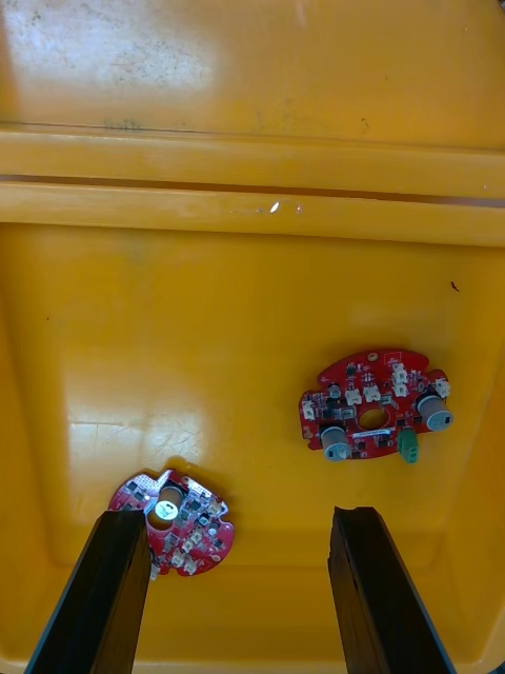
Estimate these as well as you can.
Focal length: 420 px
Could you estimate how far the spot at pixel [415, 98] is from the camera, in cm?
approximately 19.8 cm
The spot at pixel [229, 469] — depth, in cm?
approximately 28.3 cm
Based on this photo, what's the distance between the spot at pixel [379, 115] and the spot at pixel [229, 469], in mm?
approximately 230 mm
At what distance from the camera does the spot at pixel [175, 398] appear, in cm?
approximately 26.0 cm
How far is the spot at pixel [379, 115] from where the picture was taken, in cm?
approximately 20.1 cm
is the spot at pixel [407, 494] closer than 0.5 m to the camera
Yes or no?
yes
